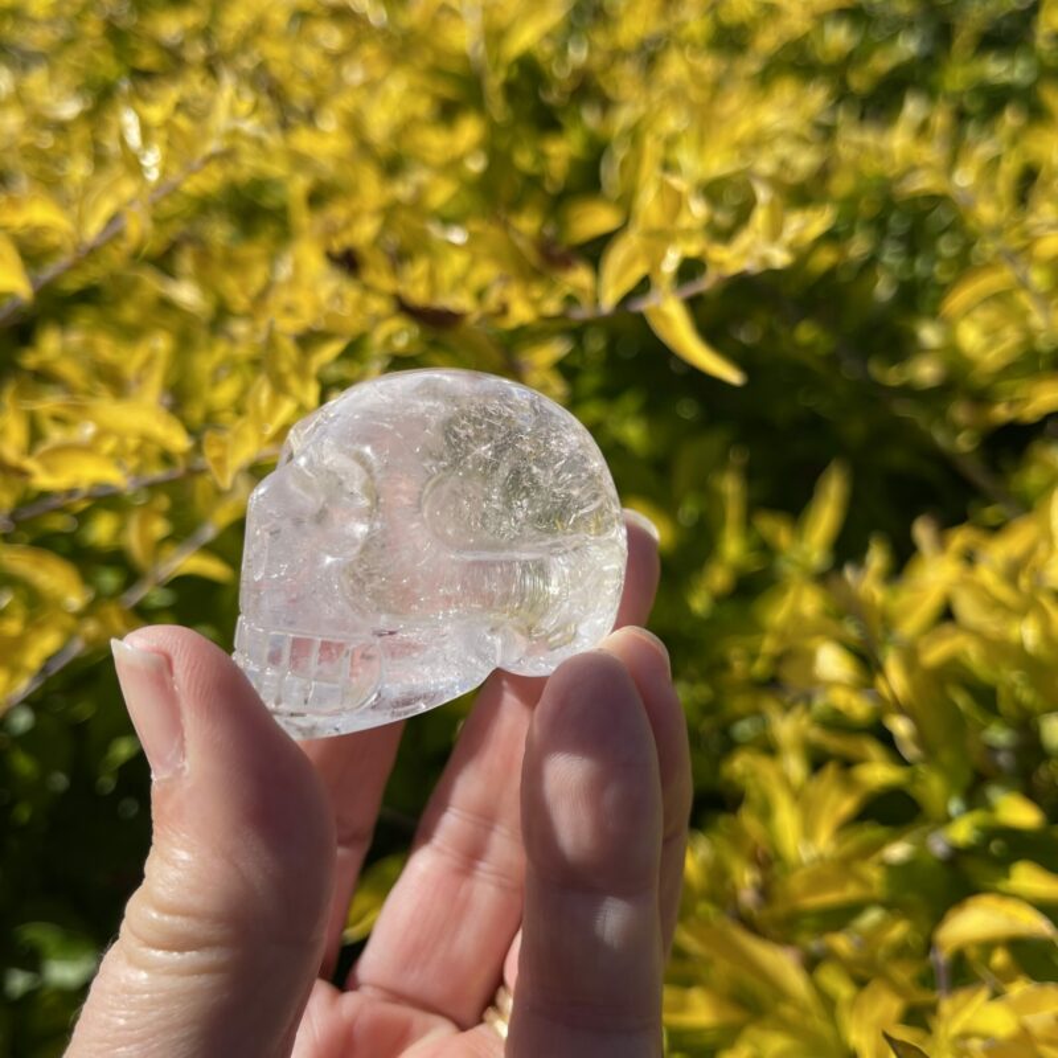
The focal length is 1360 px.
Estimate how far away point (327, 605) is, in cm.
15.6
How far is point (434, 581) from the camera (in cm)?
16.0
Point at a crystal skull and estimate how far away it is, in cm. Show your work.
Position in the image: (425, 550)
Edges: (237, 661), (597, 447)
Apparent size = sqrt((597 - 237)^2 + (661 - 447)^2) = 419 px
Physical size ≈ 4.9 cm
Distance from the camera = focal length * physical size / apparent size = 1360 * 4.9 / 419 = 15.9 cm
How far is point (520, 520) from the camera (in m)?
0.159
